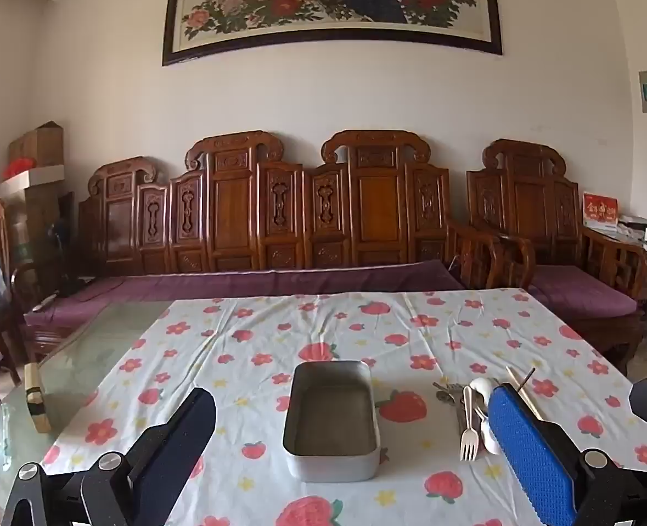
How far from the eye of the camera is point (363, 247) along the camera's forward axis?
61.78 inches

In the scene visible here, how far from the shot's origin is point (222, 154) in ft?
5.183

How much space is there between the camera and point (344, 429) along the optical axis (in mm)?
453

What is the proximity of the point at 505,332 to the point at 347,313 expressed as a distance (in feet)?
1.283

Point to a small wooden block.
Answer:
[35,395]

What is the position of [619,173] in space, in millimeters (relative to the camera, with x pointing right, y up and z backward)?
(1802, 622, -1440)

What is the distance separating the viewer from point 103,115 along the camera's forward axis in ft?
5.164

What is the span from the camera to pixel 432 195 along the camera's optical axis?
5.039 feet

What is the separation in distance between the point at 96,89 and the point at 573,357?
2.529 meters

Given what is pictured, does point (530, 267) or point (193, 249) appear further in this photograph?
point (193, 249)

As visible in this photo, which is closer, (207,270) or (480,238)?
(480,238)

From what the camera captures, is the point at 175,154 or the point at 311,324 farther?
the point at 175,154

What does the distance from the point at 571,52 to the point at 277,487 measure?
2359mm

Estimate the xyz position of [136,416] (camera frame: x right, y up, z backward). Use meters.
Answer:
(-0.331, -0.254, -0.476)

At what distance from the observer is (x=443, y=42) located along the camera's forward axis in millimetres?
1377

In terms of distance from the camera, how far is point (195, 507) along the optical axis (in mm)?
316

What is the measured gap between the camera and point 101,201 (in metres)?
1.650

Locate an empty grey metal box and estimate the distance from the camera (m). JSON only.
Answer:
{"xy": [332, 421], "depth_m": 0.473}

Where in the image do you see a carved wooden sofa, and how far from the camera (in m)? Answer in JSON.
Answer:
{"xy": [297, 227], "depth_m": 1.585}

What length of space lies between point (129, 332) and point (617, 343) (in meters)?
1.760
